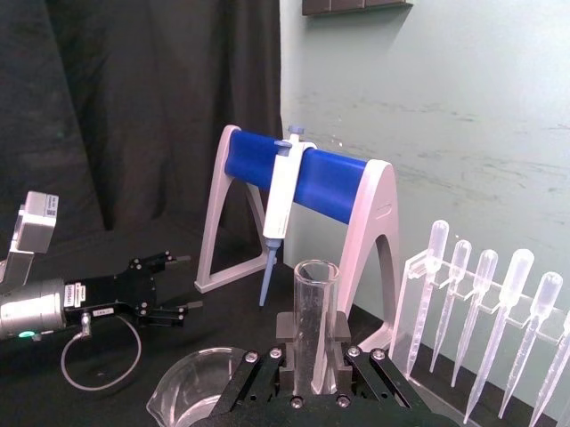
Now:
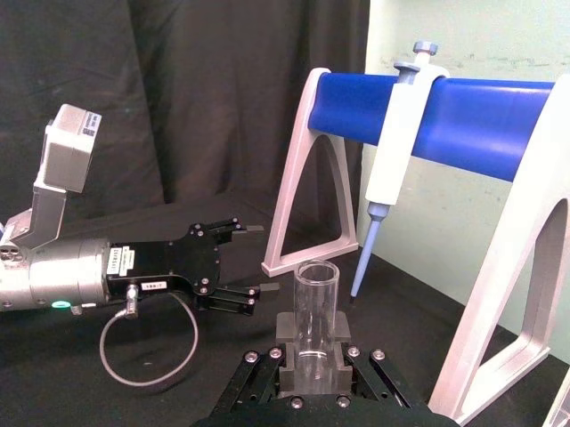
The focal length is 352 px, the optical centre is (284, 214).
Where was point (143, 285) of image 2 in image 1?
[94, 312]
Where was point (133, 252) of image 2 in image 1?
[84, 287]
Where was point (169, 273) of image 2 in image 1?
[115, 301]
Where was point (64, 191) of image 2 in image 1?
[32, 253]
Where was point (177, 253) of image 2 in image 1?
[121, 284]
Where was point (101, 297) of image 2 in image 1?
[60, 325]
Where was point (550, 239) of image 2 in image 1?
[385, 258]
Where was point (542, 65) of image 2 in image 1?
[409, 111]
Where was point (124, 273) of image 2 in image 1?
[78, 305]
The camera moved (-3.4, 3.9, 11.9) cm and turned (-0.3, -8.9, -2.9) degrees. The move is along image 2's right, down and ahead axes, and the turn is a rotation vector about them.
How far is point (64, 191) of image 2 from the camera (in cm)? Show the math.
Same point in image 1: (32, 253)
Lens distortion: small
Corrected for the turn = (32, 253) rotated by (0.3, 8.9, 2.9) degrees = (106, 237)
Disparity in y = 237 - 191 = 46 px
Pixels from centre = 237 - 214 = 23 px
Depth = (focal length * move down - pixels from centre * move ahead) / disparity = (352 * 3.9 - 23 * 11.9) / 46 = (1372.8 - 273.7) / 46 = 1099.1 / 46 = 23.9 cm
